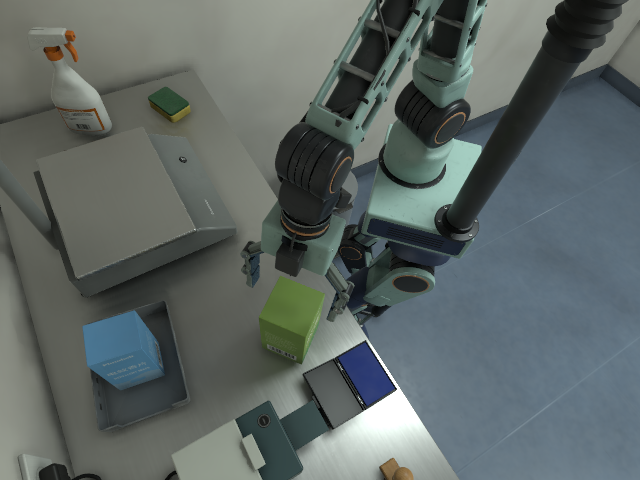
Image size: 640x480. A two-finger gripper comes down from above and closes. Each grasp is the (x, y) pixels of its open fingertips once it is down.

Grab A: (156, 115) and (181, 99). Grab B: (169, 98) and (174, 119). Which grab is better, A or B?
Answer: A

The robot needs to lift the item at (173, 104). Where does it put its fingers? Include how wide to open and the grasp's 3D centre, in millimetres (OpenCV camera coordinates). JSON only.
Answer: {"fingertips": [[164, 121], [191, 104]], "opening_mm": 90, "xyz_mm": [-375, -337, 1155]}

